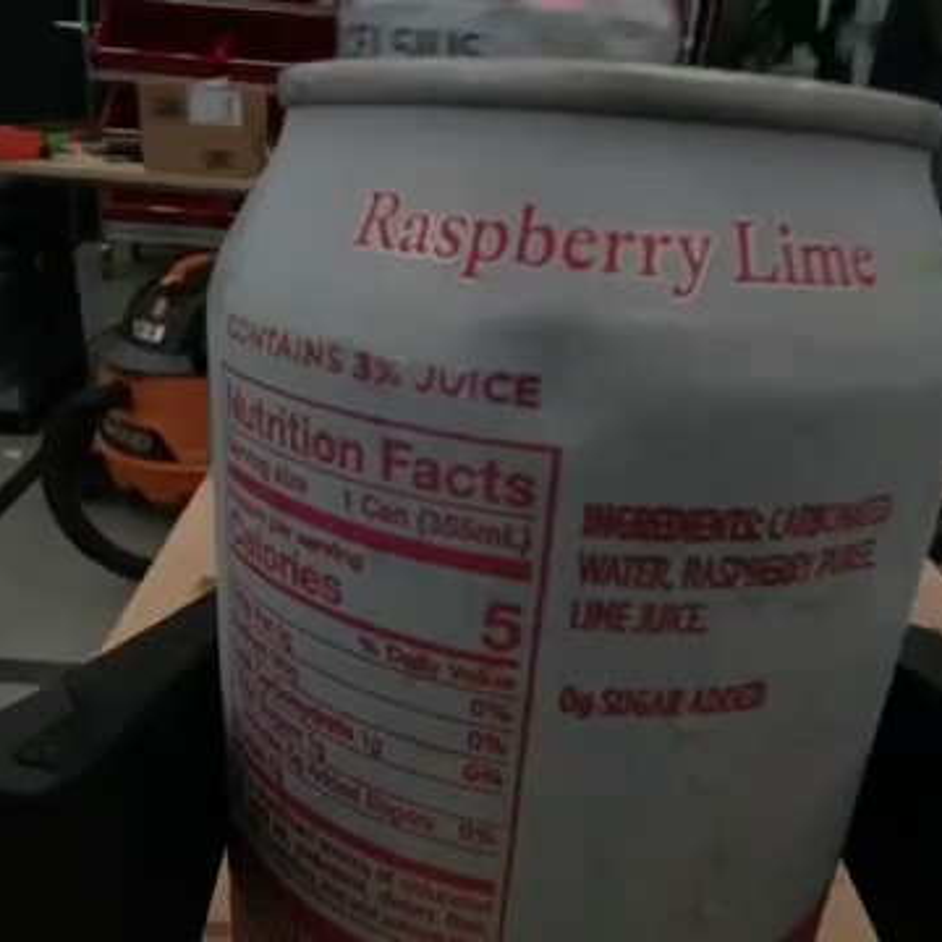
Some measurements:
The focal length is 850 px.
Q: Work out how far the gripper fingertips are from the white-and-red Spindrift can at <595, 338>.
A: 0.067m.
